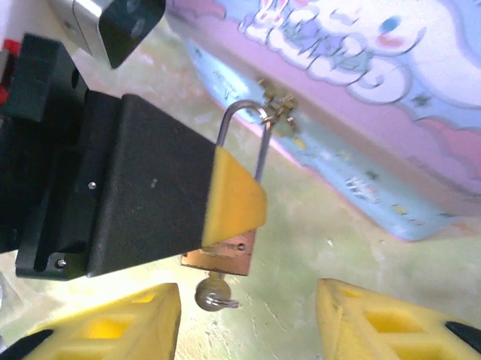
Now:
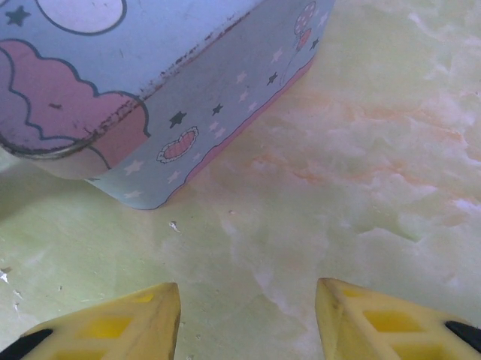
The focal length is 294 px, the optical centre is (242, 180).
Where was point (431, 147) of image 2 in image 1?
out of view
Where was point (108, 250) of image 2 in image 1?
[275, 249]
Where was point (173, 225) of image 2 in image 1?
[330, 242]
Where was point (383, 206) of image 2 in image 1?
out of view
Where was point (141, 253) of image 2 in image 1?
[301, 259]
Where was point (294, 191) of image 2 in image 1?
[444, 236]
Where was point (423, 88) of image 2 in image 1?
out of view
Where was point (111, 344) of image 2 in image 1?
on the gripper
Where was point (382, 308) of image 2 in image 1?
on the gripper
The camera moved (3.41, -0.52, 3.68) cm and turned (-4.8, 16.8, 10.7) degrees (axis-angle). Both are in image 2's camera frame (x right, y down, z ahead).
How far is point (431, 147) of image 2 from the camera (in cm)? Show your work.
Same point in image 1: out of view, so can't triangulate
Depth ≈ 14.4 cm
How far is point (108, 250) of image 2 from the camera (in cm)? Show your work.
Same point in image 1: (275, 249)
Lens distortion: small
Corrected for the turn = (275, 249) rotated by (4.8, -16.8, -10.7) degrees = (199, 225)
Parallax in x = 199 − 108 = 91 px
Pixels from centre = 199 − 242 = -43 px
Depth = (focal length × move right − pixels from centre × move ahead) ÷ parallax = (294 × 3.41 − (-43) × 3.68) ÷ 91 = (1002.54 − (-158.24)) ÷ 91 = 1160.78 ÷ 91 = 12.8 cm
